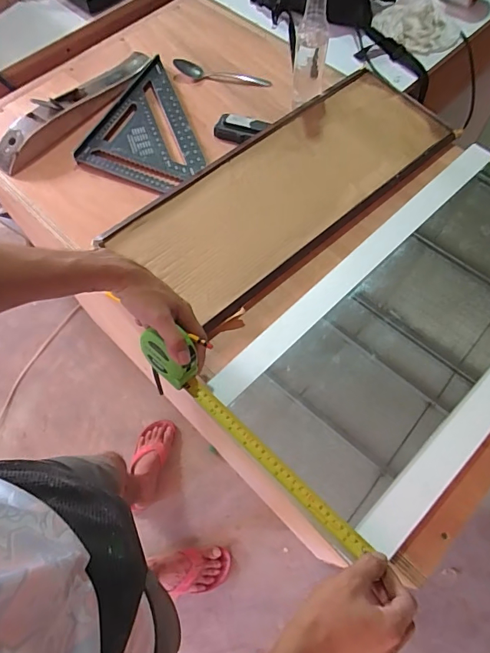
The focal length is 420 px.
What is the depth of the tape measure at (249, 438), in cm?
50.1
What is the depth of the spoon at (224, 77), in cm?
83.8
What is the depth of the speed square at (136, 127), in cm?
78.1
